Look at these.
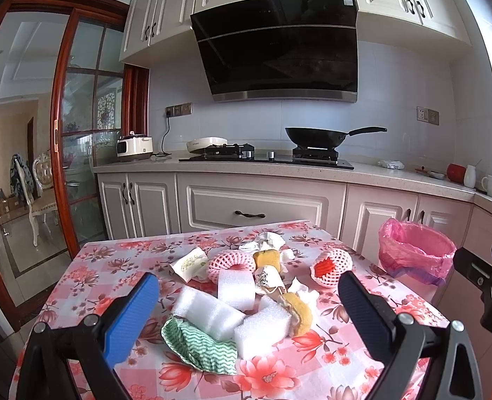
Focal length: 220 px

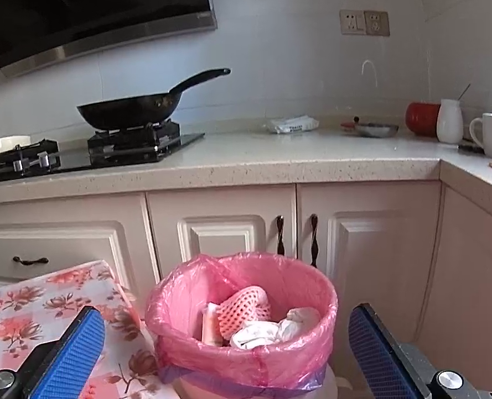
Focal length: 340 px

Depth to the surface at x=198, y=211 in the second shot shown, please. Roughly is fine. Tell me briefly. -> It's 67 cm away.
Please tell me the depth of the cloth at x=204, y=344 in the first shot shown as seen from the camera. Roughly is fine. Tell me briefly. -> 24 cm, roughly.
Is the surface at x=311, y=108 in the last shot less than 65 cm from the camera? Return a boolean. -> False
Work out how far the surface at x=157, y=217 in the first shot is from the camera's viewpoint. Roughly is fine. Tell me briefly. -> Somewhere near 111 cm.
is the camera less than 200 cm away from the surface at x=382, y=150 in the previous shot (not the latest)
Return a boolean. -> True
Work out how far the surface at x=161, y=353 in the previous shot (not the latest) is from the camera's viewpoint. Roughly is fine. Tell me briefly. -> Approximately 25 cm.
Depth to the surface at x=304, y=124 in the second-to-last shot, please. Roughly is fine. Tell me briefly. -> Roughly 125 cm.
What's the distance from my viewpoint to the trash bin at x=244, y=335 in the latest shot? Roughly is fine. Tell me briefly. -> Close to 41 cm.
